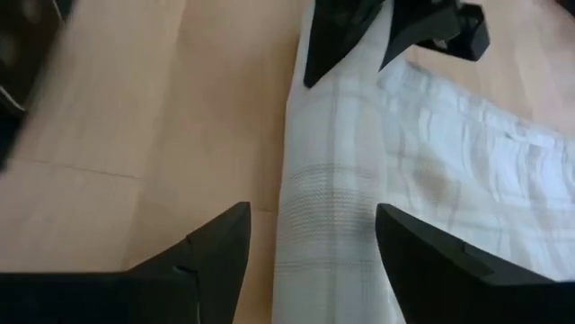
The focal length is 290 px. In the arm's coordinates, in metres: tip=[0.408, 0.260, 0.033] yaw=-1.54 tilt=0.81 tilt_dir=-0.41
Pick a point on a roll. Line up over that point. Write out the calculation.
Roll: pixel (313, 216)
Spot straight below the gripper: (290, 222)
Offset right in the picture ≈ 0.007 m
Offset up in the picture ≈ 0.002 m
Picture right, in the arm's axes = (cos(yaw), sin(yaw)) = (cos(-1.54), sin(-1.54)) = (0.031, -1.000)
Picture up, in the arm's axes = (-sin(yaw), cos(yaw)) = (1.000, 0.031)
Move = offset right × picture right + offset up × picture up = 0.007 × (0.031, -1.000) + 0.002 × (1.000, 0.031) = (0.002, -0.007) m
Target = tip + move = (0.408, 0.260) + (0.002, -0.007) = (0.410, 0.253) m
Length of the move = √(0.002² + (-0.007)²) = 0.007 m
Lined up before moving (within 0.02 m)? 0.007 < 0.02, so yes
